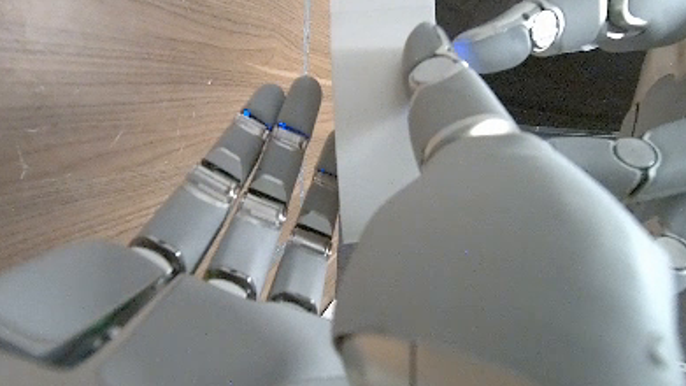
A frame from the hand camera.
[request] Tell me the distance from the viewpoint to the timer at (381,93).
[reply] 12.6 centimetres or so.
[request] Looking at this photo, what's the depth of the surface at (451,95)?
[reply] That's 9.4 centimetres.
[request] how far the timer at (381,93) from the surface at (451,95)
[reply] They're about 3.6 centimetres apart.
